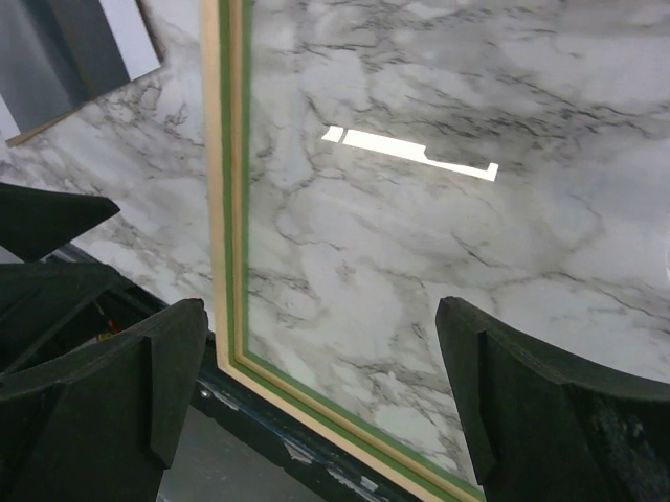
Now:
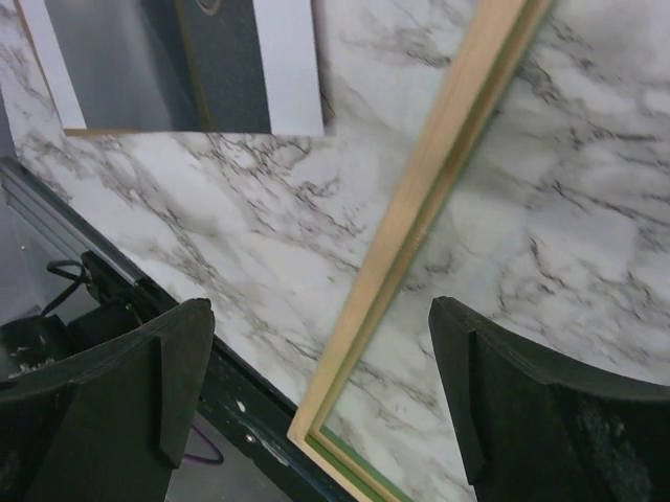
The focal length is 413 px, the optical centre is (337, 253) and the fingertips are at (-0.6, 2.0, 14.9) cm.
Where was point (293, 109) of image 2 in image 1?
[137, 54]
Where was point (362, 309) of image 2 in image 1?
[219, 209]
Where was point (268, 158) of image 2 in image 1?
[139, 106]
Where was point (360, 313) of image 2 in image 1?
[219, 214]
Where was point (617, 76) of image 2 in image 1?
out of view
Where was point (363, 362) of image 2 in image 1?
[251, 268]
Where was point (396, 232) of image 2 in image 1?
[214, 132]
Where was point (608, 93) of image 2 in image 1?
out of view
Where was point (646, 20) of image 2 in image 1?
out of view
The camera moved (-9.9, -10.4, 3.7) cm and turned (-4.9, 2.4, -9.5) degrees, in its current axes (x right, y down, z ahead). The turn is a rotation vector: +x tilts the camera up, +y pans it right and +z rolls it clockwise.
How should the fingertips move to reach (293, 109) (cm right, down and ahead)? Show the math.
Same point in image 1: (137, 54)
Lens distortion: small
Without the rotation = (137, 54) rotated by (4.9, -2.4, 9.5) degrees = (146, -31)
Disparity in x = 146 - 293 = -147 px
Pixels from centre = 146 - 337 = -191 px
Depth = (focal length · move right - pixels from centre · move ahead) / disparity = (413 · (-9.9) - (-191) · 3.7) / (-147) = (-4088.7 - (-706.7)) / (-147) = -3382 / (-147) = 23.0 cm
Right of the camera = (x - centre x) · depth / focal length = (293 - 337) · 23.0 / 413 = -2.5 cm
Down from the camera = (y - centre y) · depth / focal length = (109 - 253) · 23.0 / 413 = -8.0 cm
Offset = (right, down, depth) - fingertips = (-2.5, -8.0, 23.0) - (-0.6, 2.0, 14.9) = (-1.9, -10.0, 8.1) cm
Between the fingers? no
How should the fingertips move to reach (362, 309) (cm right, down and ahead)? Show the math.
Same point in image 1: (219, 209)
Lens distortion: small
Without the rotation = (219, 209) rotated by (4.9, -2.4, 9.5) degrees = (210, 151)
Disparity in y = 151 - 309 = -158 px
Pixels from centre = 151 - 253 = -102 px
Depth = (focal length · move down - pixels from centre · move ahead) / disparity = (413 · (-10.4) - (-102) · 3.7) / (-158) = (-4295.2 - (-377.4)) / (-158) = -3917.8 / (-158) = 24.8 cm
Right of the camera = (x - centre x) · depth / focal length = (362 - 337) · 24.8 / 413 = 1.5 cm
Down from the camera = (y - centre y) · depth / focal length = (309 - 253) · 24.8 / 413 = 3.4 cm
Offset = (right, down, depth) - fingertips = (1.5, 3.4, 24.8) - (-0.6, 2.0, 14.9) = (2.1, 1.4, 9.9) cm
Between the fingers? no
